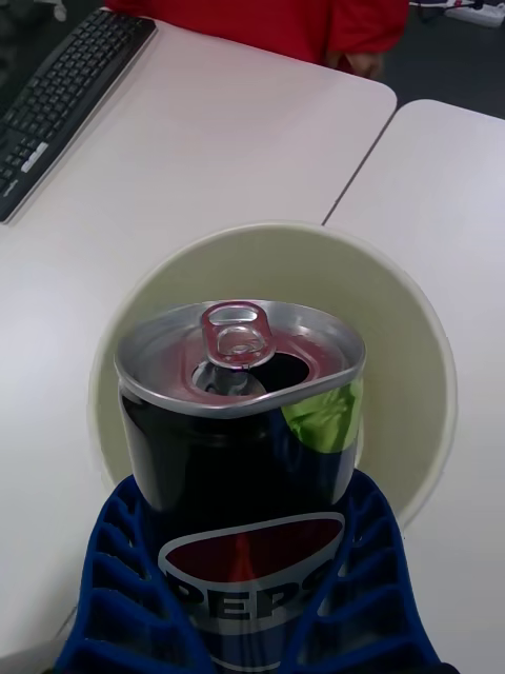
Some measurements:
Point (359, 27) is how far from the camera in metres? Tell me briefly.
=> 0.620m, roughly.
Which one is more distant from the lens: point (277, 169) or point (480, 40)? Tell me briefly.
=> Point (480, 40) is deeper.
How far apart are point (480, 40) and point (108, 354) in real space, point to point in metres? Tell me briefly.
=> Approximately 2.042m.
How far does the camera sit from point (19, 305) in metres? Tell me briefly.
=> Somewhere near 0.554m.
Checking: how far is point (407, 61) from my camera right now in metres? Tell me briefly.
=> Roughly 1.633m.
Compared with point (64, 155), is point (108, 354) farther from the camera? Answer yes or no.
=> No
